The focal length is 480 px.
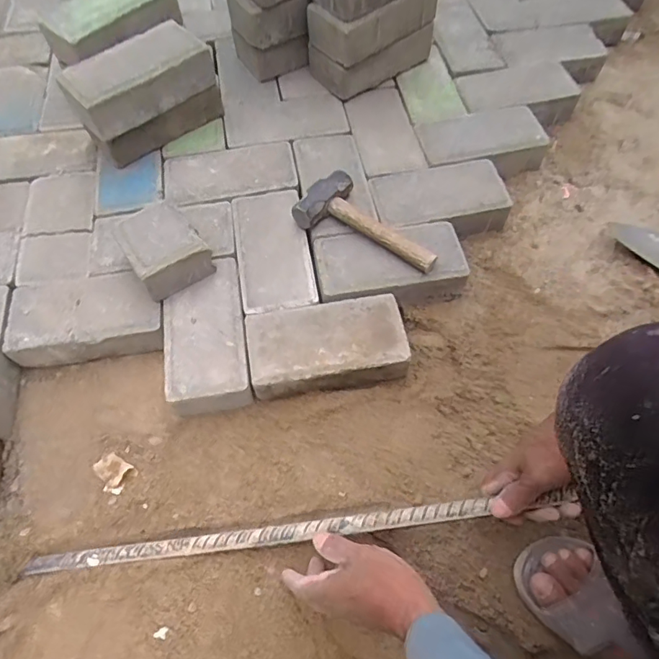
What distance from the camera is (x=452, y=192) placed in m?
0.74

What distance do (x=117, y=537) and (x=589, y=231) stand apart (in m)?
0.82

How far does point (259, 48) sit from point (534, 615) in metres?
0.90

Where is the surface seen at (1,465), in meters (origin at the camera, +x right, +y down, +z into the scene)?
(-0.409, 0.169, 0.600)

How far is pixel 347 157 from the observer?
778 millimetres

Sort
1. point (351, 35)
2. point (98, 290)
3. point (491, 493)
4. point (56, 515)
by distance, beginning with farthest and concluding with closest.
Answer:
point (351, 35), point (98, 290), point (56, 515), point (491, 493)

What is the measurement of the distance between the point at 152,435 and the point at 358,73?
662 millimetres

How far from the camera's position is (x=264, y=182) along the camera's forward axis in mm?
743

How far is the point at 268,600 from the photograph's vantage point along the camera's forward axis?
52.9cm

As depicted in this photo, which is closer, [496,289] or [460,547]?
[460,547]

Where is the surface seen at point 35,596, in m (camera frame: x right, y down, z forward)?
(-0.329, 0.298, 0.538)

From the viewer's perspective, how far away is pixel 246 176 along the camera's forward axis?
0.75 metres

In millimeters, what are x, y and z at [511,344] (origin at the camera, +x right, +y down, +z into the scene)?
(256, 21, 677)

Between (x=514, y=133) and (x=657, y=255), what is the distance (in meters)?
0.30

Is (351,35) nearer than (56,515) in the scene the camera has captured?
No

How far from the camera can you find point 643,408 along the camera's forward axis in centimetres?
24.1

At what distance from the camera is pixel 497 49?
36.41 inches

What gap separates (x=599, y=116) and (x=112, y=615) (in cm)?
113.9

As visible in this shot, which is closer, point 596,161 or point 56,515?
point 56,515

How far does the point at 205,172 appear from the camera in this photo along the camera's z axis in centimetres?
75.6

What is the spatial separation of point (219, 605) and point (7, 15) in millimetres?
1232

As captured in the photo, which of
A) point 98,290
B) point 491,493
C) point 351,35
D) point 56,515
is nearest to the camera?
point 491,493

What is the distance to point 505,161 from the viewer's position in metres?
0.82
